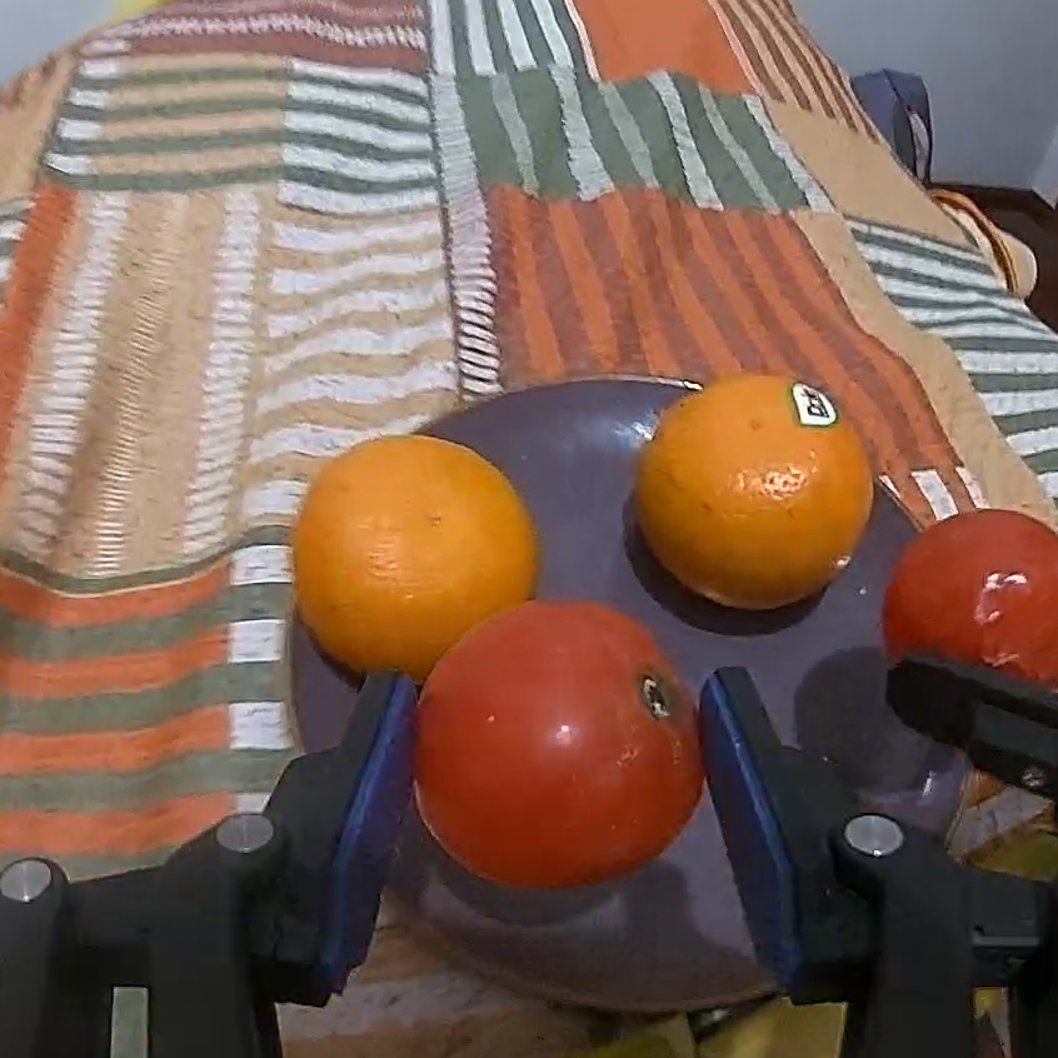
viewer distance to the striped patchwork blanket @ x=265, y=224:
304mm
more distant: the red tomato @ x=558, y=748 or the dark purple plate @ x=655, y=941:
The dark purple plate
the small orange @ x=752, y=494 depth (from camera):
192mm
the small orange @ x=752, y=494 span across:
65mm
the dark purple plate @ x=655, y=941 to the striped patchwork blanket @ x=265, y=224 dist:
306mm
